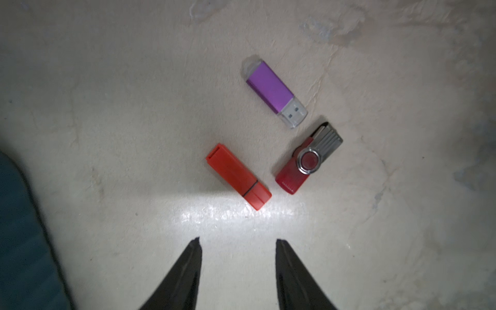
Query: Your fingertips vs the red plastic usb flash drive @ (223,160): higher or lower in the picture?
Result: Lower.
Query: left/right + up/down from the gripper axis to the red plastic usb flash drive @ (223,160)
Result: Left 1.3 centimetres and up 2.7 centimetres.
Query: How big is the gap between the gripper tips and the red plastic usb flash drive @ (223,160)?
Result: About 5.4 centimetres.
